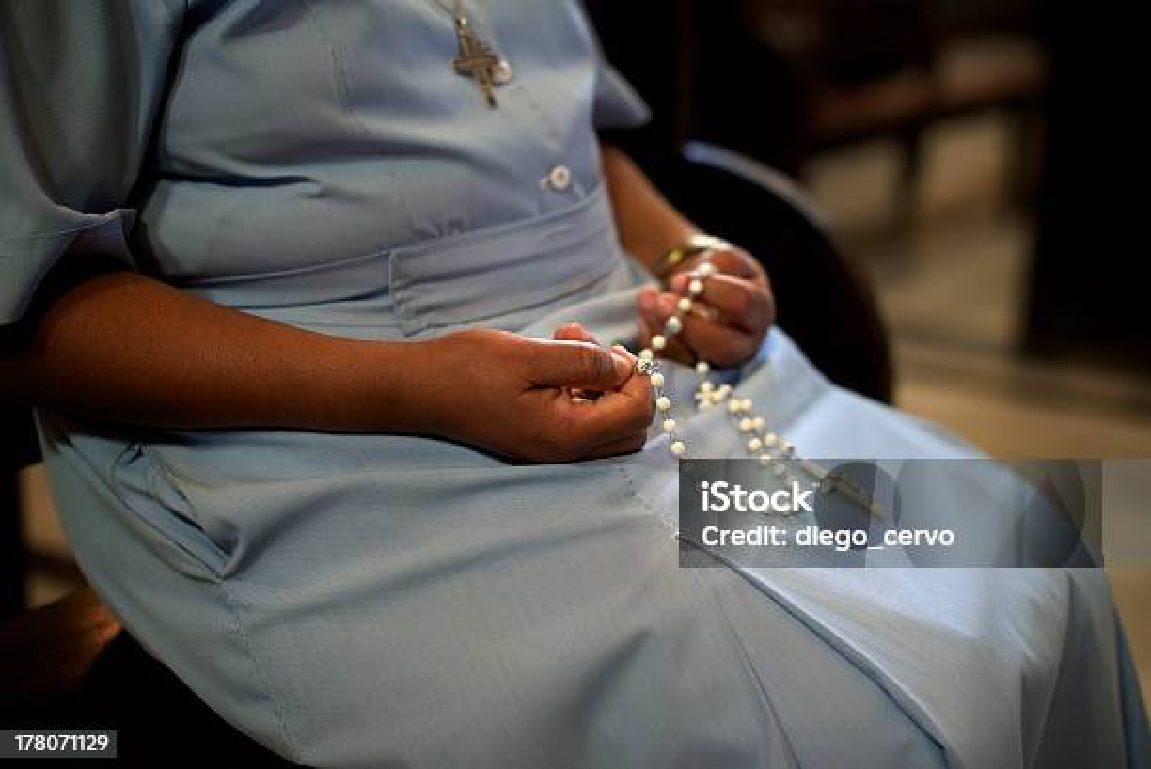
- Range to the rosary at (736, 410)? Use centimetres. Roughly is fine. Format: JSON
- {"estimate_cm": 105}
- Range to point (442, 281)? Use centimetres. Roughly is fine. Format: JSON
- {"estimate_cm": 100}
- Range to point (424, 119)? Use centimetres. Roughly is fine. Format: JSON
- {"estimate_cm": 99}
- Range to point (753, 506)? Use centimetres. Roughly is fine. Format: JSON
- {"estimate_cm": 97}
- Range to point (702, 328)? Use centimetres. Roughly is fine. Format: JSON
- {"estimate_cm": 107}
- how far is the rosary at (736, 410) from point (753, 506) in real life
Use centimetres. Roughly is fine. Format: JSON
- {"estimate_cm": 9}
